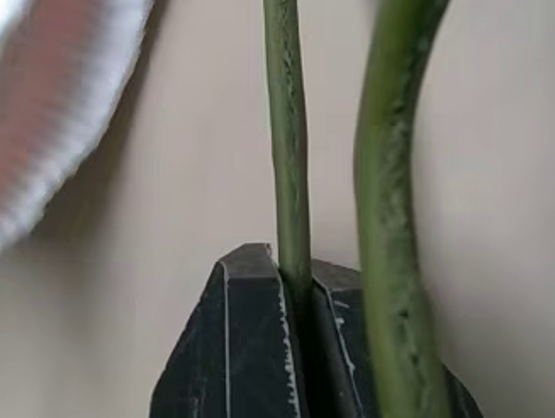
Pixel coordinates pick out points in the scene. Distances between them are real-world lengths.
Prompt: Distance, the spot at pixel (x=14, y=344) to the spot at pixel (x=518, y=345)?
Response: 96 mm

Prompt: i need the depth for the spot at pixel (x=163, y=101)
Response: 119 mm

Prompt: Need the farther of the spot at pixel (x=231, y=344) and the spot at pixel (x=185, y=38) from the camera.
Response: the spot at pixel (x=185, y=38)

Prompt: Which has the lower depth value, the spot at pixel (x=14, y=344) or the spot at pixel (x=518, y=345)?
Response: the spot at pixel (x=518, y=345)

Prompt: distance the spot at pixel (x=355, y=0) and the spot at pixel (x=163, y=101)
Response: 37 mm

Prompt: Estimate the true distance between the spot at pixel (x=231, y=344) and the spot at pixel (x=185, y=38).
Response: 68 mm

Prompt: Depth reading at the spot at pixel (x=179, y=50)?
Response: 118 mm

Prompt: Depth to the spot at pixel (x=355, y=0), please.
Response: 105 mm

